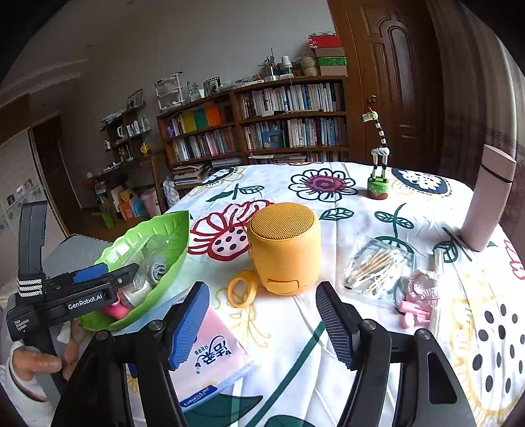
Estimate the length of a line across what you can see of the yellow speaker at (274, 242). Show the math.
True size: about 8.9 cm
Edge pixels: (274, 204), (274, 292)
Size in the image = 292 - 204 = 88 px
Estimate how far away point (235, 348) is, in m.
0.129
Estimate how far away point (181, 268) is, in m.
0.251
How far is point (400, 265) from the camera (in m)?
0.204
